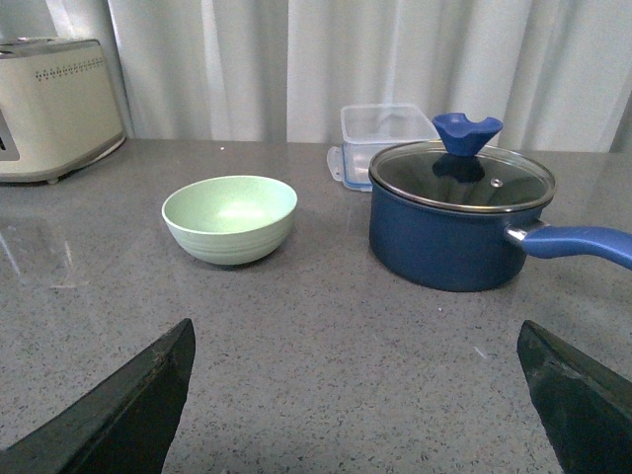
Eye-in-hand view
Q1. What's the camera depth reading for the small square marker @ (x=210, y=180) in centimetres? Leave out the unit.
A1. Small square marker not visible.

